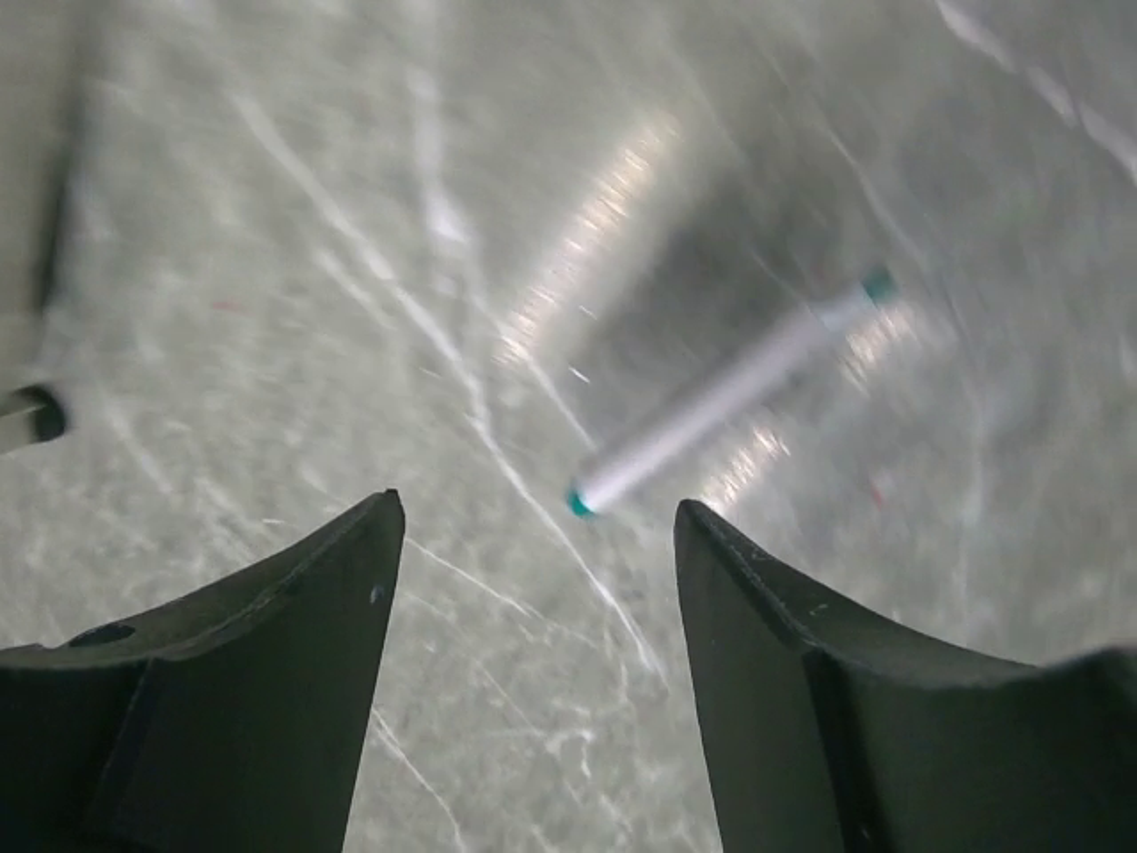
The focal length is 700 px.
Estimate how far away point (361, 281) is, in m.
0.22
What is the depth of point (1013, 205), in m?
0.16
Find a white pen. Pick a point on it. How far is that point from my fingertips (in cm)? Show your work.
Where the fingertips would meet: pixel (538, 514), depth ≈ 14.9 cm
White pen: pixel (759, 368), depth ≈ 19.5 cm
Forward = object depth - fingertip depth = 19.5 - 14.9 = 4.6 cm
Right of the fingertips ≈ 6.0 cm
Down from the fingertips ≈ -3.5 cm
Total distance = √(forward² + right² + down²) = √(4.6² + 6.0² + (-3.5)²) = 8.3 cm
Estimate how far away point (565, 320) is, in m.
0.21
